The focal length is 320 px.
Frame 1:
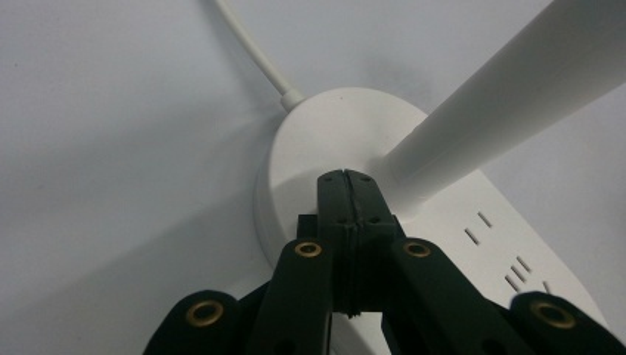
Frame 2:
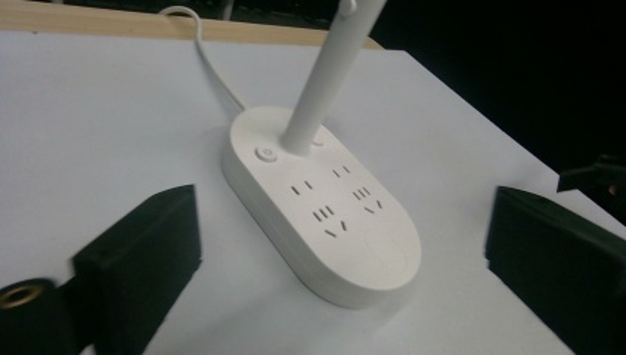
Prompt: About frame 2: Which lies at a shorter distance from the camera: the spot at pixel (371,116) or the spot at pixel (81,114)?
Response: The spot at pixel (81,114) is closest.

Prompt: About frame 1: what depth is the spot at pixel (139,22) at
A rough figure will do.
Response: Around 6in.

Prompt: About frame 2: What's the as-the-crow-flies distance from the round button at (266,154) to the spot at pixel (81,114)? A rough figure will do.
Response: The distance is about 5in.

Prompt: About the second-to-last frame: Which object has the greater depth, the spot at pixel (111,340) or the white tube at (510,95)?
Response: The spot at pixel (111,340) lies farther out.

